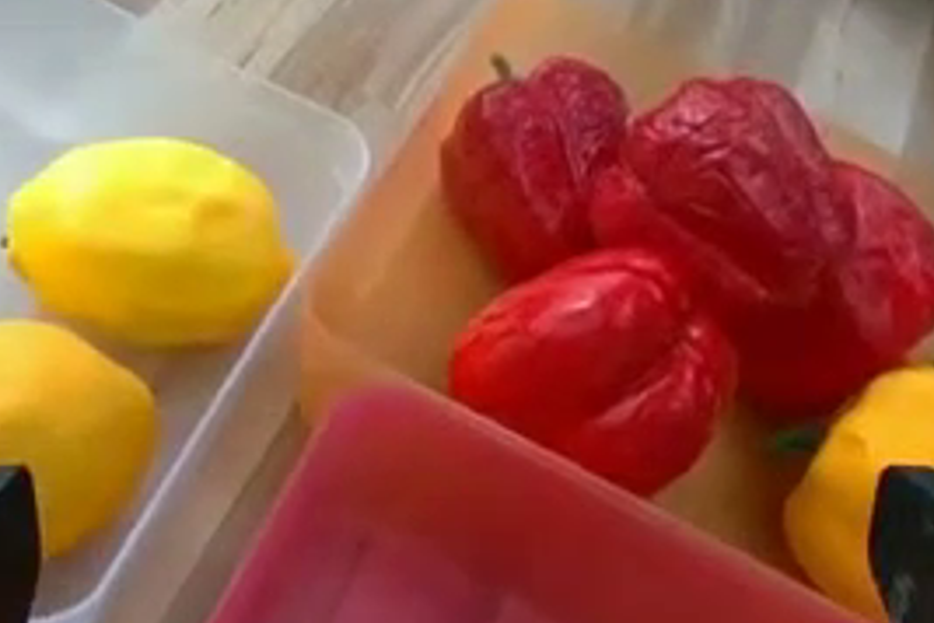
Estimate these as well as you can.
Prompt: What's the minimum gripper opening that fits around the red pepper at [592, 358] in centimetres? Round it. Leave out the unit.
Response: 7

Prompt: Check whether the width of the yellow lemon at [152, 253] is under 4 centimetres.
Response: no

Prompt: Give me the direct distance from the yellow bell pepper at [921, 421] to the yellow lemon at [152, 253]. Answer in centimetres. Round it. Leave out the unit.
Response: 24

